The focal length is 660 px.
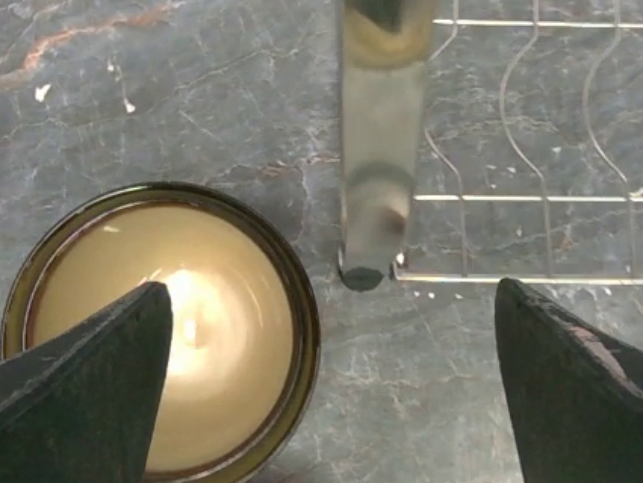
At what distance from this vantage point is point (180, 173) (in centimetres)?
33.9

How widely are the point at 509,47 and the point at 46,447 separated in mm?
317

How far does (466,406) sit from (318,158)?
0.145m

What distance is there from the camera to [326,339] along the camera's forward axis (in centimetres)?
32.8

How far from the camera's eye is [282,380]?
0.259 m

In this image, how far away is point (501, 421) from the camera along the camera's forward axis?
32.3 cm

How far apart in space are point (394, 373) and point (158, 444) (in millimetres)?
121

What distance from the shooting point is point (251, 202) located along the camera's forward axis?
1.105 feet

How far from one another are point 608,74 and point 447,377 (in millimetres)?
181

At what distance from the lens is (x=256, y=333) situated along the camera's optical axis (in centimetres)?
26.1

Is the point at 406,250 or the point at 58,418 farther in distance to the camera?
the point at 406,250

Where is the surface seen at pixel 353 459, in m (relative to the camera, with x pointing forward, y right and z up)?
(0.322, 0.016, -0.106)

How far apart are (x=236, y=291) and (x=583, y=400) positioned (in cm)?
18.3

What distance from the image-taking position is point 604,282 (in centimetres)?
32.8

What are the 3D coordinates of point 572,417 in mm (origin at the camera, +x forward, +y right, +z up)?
(99, 38, -27)

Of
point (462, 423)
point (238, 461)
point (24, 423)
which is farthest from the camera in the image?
point (462, 423)

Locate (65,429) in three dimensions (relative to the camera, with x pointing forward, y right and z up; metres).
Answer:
(0.093, -0.036, -0.026)

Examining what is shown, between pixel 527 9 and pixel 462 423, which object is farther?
pixel 527 9

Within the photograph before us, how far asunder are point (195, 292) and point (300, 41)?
155mm

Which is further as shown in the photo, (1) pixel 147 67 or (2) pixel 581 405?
(1) pixel 147 67

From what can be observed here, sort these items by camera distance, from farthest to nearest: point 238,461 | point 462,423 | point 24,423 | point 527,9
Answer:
1. point 527,9
2. point 462,423
3. point 238,461
4. point 24,423

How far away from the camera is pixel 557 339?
106mm

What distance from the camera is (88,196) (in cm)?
33.9
